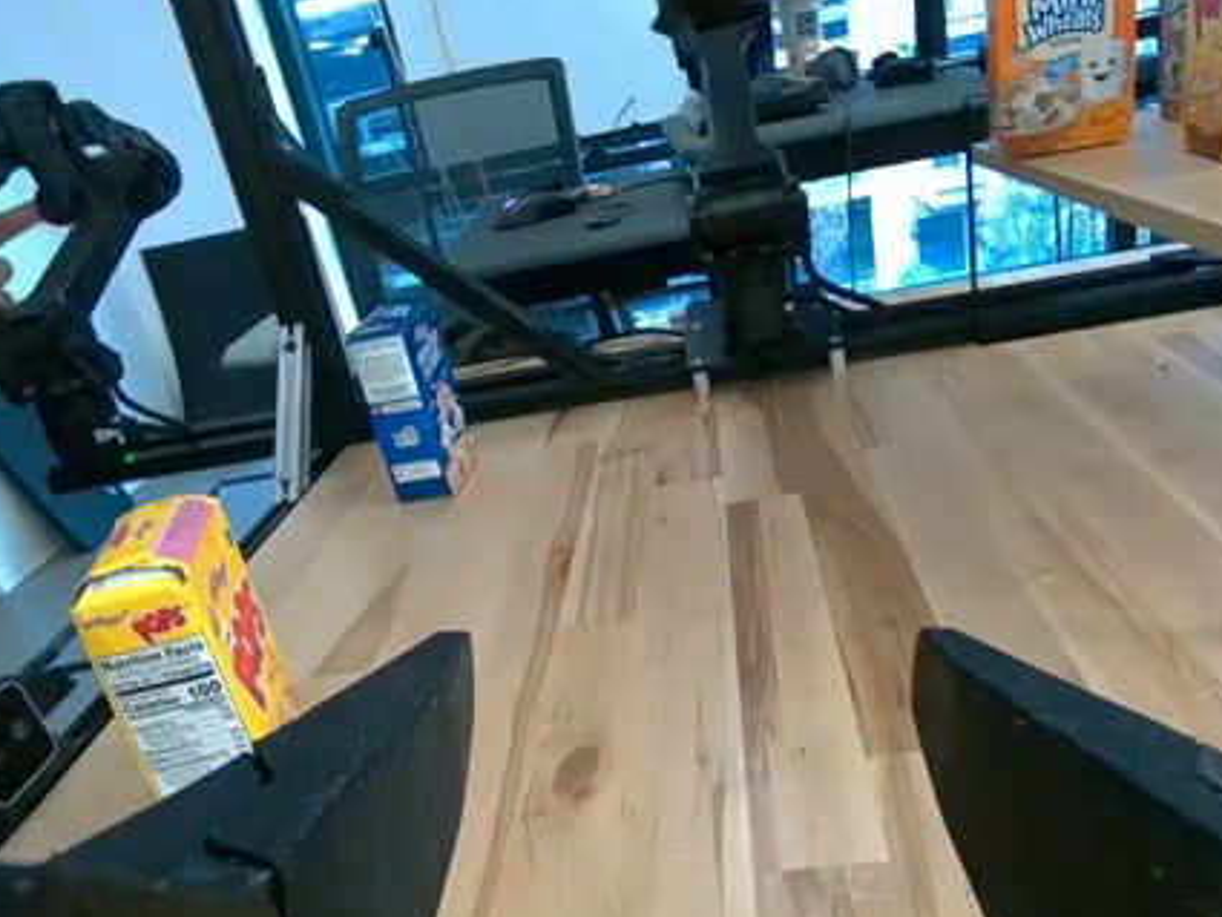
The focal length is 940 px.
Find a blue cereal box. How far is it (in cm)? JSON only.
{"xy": [398, 349], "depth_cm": 59.9}
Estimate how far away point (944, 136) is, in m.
1.056
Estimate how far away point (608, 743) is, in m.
0.381
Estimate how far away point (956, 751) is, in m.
0.094
